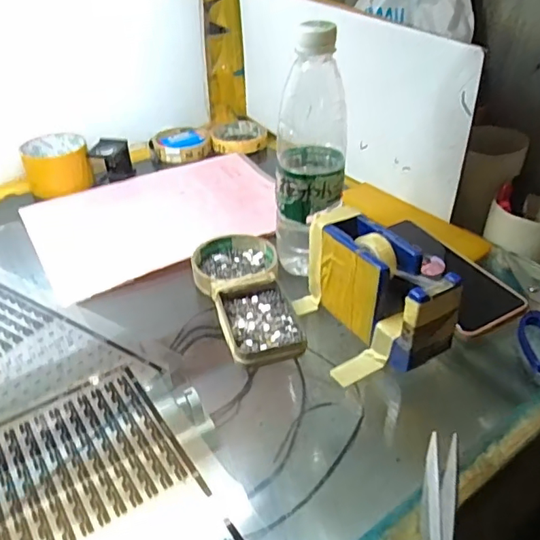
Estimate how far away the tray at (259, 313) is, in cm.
45.4
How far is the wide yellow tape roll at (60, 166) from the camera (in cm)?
67.9
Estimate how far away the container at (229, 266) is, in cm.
52.1
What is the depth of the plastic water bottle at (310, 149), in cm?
47.6
